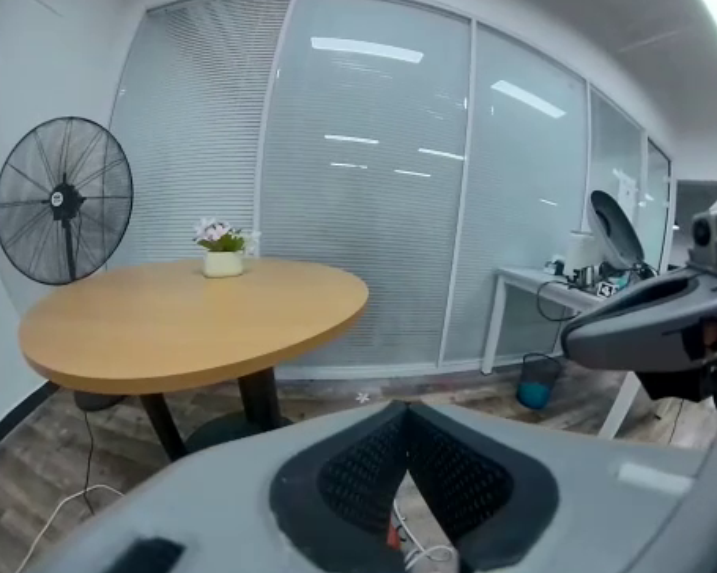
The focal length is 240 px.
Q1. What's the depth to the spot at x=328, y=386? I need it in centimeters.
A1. 136.7 cm from the camera.

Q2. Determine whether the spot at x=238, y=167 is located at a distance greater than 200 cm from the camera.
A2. No

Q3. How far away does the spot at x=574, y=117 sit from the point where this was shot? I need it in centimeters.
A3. It's roughly 107.7 cm from the lens.

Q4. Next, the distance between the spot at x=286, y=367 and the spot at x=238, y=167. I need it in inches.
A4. Straight line: 44.9 in.

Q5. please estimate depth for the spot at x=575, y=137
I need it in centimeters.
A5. Approximately 112.0 cm.

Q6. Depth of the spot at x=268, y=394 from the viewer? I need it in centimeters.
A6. I'd estimate 62.9 cm.

